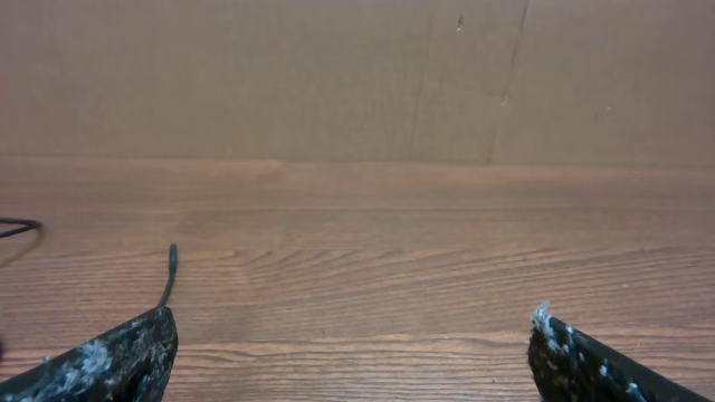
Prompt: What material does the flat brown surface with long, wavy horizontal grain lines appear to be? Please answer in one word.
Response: Wood

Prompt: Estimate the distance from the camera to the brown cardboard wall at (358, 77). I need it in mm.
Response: 566 mm.

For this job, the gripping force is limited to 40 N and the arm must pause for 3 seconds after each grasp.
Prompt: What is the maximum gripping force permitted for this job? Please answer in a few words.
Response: 40 N

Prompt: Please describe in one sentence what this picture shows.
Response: The picture shows a mostly empty wood-grained tabletop in front of a plain brown backdrop, with two dark, speckled gripper fingers at the lower corners and thin dark cord-like items on the left.

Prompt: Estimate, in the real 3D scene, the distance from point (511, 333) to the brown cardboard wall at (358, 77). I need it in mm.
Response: 420 mm.

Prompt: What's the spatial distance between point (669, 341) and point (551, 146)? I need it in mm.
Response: 410 mm.

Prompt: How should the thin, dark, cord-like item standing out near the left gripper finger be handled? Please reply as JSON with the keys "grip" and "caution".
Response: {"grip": "pinch gently between both fingertips", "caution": "avoid pulling sharply, as part of it is hidden from view"}

